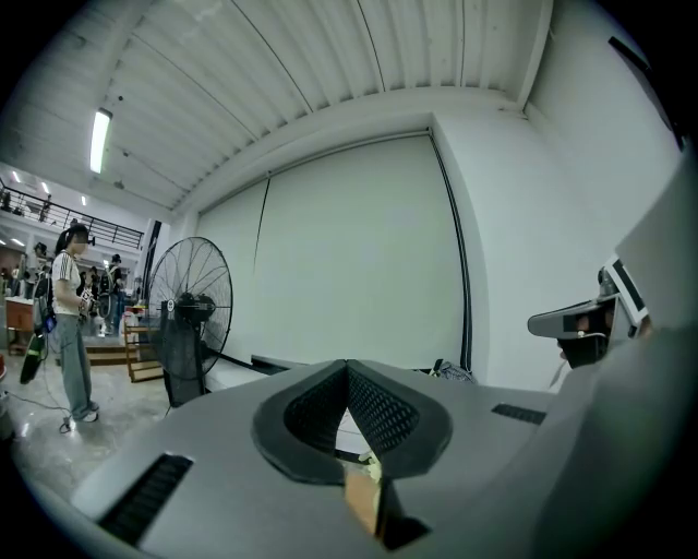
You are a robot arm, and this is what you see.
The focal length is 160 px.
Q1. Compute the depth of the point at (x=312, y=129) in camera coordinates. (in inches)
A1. 48.6 in

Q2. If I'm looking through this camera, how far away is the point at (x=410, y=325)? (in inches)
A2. 39.7 in

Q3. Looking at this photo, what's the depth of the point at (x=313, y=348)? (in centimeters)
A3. 117.7 cm

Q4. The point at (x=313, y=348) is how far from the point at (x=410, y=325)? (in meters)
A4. 0.721 m

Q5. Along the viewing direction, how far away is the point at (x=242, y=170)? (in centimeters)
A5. 154.4 cm

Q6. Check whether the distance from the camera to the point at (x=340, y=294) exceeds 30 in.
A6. Yes

